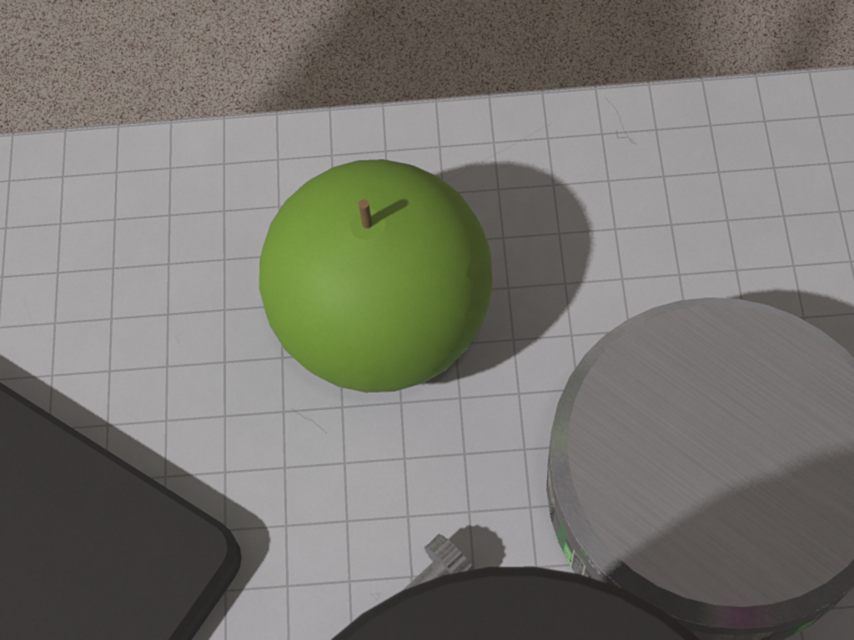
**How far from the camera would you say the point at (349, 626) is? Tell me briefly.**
I'd say 20.9 centimetres.

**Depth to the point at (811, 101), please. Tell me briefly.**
Depth: 41.4 centimetres.

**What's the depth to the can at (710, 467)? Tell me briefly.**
About 33.1 centimetres from the camera.

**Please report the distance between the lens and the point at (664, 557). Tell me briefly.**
32.2 centimetres.

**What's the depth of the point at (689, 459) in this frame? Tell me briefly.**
Around 33.2 centimetres.

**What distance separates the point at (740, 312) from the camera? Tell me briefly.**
Its depth is about 34.8 centimetres.

